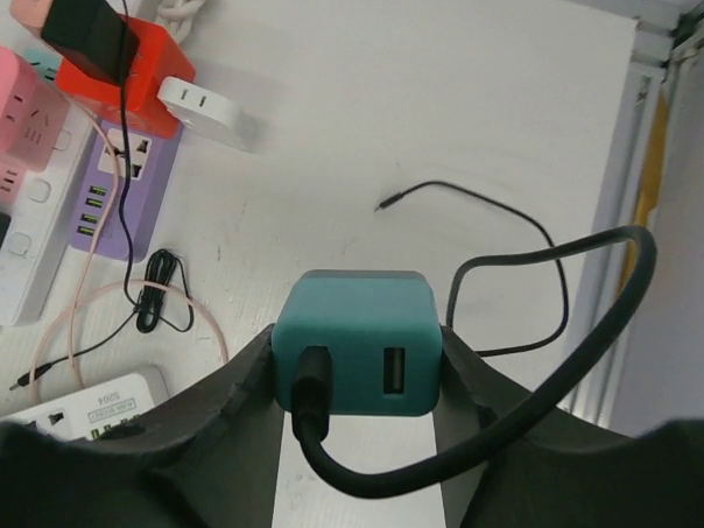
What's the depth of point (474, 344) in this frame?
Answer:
40 cm
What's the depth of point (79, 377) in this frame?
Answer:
40 cm
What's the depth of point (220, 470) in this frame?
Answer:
8 cm
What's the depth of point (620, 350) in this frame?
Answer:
43 cm
